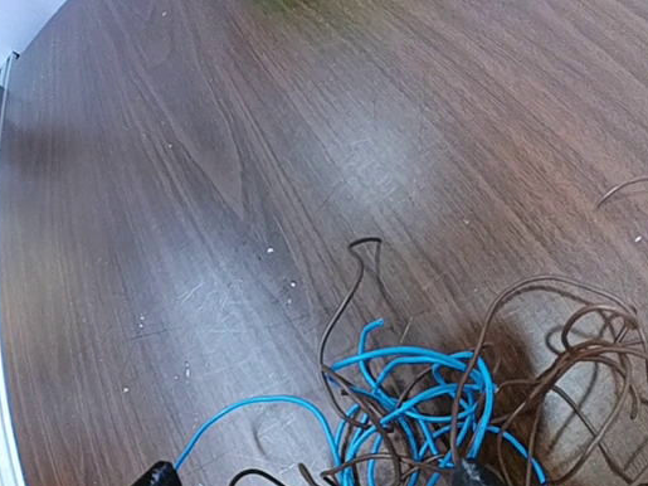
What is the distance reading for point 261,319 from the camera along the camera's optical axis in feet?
0.635

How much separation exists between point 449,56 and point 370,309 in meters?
0.131

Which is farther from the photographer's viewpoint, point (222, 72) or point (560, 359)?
point (222, 72)

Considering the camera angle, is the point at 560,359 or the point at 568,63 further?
the point at 568,63

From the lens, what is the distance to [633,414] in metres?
0.117

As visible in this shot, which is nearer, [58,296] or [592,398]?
[592,398]

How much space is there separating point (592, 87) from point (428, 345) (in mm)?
137

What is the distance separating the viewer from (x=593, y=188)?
14.8cm

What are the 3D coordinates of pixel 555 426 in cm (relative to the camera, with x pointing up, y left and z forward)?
(-6.5, -8.4, 12.9)

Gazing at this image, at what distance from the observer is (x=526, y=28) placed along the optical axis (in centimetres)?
18.2

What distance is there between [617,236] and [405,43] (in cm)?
14.3

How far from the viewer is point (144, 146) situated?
10.89 inches

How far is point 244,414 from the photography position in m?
0.182

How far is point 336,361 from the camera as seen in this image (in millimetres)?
172

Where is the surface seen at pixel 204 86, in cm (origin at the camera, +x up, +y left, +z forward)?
(10.6, 8.0, 26.8)

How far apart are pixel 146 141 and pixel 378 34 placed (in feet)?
0.561

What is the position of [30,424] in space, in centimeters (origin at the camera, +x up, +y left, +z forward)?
(-13.6, 22.2, 24.9)

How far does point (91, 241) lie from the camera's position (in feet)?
0.890

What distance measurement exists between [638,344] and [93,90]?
443 mm

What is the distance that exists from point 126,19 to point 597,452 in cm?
50.4

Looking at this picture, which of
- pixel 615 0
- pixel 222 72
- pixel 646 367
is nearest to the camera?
pixel 646 367

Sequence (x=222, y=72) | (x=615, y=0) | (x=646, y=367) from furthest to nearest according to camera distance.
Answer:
1. (x=222, y=72)
2. (x=615, y=0)
3. (x=646, y=367)

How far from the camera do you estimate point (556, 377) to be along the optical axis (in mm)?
134
